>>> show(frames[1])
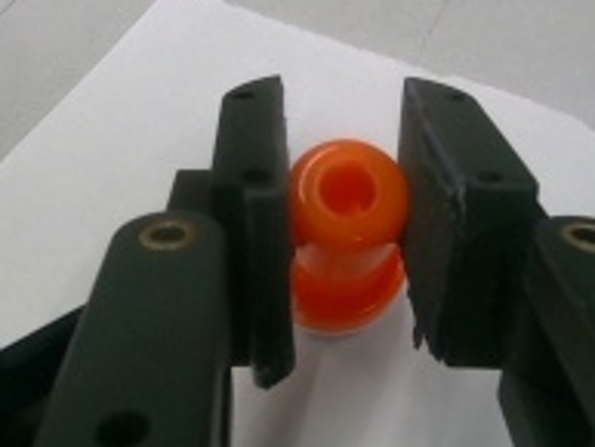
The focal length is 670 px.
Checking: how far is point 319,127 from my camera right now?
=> Point 319,127 sits about 14.0 cm away.
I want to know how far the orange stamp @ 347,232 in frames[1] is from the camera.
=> 9.4 cm.
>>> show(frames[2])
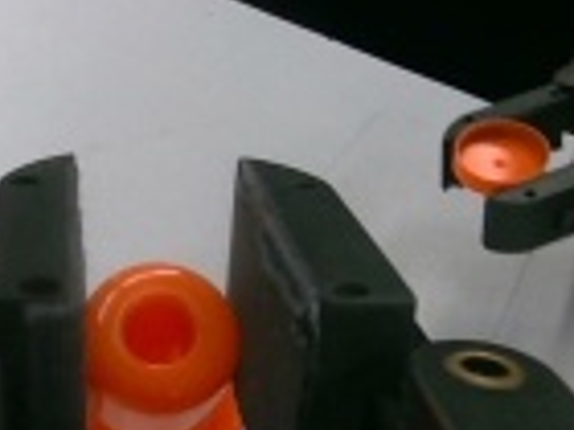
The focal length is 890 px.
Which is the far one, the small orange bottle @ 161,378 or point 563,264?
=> Point 563,264 is the more distant one.
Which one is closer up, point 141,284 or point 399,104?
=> Pretty sure it's point 141,284.
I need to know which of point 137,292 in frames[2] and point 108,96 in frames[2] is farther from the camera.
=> Looks like point 108,96 in frames[2].
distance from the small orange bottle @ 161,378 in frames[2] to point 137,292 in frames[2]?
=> I'd say 1.0 cm.
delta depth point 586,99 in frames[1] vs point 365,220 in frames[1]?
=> Point 586,99 in frames[1] sits 5.1 cm further back.
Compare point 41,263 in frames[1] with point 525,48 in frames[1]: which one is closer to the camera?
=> Point 41,263 in frames[1] is nearer the lens.
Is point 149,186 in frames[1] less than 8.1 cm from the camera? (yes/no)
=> No.
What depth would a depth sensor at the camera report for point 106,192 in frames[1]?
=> About 13.0 cm from the camera.
